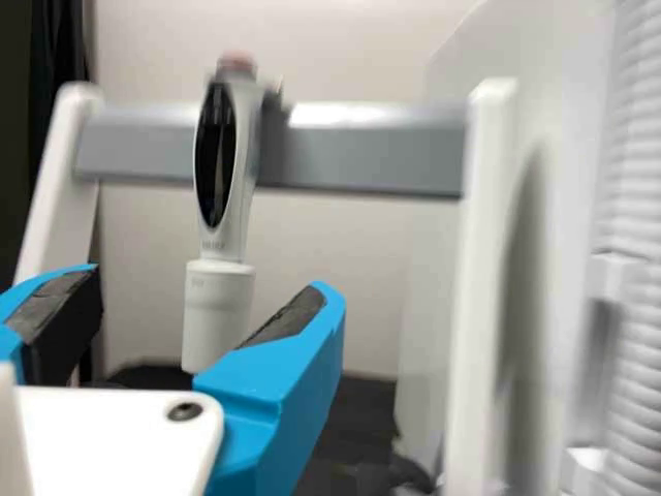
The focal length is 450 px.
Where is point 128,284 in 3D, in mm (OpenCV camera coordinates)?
(-480, 85, 1081)

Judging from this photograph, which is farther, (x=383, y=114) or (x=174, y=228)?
(x=174, y=228)

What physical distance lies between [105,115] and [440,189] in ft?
0.734

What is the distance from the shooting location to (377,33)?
0.898 meters

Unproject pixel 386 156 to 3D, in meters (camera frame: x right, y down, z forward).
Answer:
(0.031, -0.050, 0.244)

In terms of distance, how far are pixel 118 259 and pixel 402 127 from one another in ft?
3.283

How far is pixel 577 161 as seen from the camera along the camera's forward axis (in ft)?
0.681

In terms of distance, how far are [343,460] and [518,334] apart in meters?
0.365

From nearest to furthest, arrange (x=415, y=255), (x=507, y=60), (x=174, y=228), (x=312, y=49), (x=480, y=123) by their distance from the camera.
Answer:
(x=480, y=123)
(x=507, y=60)
(x=415, y=255)
(x=312, y=49)
(x=174, y=228)

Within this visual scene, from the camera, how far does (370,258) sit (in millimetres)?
942

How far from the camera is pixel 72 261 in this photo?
0.997 feet

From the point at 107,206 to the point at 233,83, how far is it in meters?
0.948

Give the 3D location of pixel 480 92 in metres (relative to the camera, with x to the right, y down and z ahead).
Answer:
(0.077, -0.080, 0.232)

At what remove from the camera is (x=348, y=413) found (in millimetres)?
652

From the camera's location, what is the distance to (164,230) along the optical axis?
3.405 feet

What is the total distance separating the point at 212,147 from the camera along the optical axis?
0.241m

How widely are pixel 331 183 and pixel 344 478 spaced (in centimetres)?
38.9

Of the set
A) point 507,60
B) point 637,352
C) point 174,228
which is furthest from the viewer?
point 174,228

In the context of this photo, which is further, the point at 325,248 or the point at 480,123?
the point at 325,248

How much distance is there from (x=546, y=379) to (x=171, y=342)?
3.239ft

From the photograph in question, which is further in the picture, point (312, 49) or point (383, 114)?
point (312, 49)

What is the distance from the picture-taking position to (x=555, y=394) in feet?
0.711

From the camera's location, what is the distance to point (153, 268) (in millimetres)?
1058
